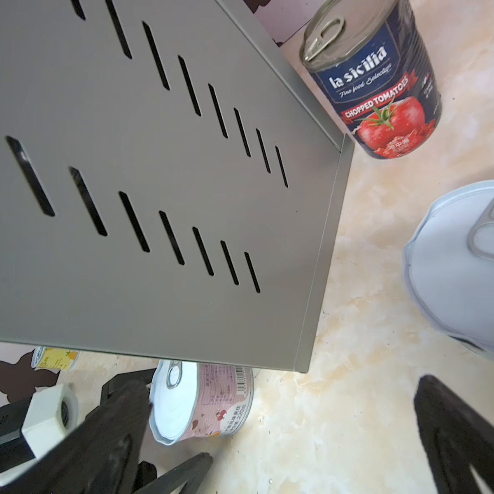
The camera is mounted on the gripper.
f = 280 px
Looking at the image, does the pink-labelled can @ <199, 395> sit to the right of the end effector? No.
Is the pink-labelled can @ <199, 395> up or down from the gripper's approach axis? Down.
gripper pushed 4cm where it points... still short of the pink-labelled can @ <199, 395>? Yes.
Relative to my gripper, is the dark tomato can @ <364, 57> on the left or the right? Right.
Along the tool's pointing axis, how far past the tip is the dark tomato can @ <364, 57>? 5.5in.
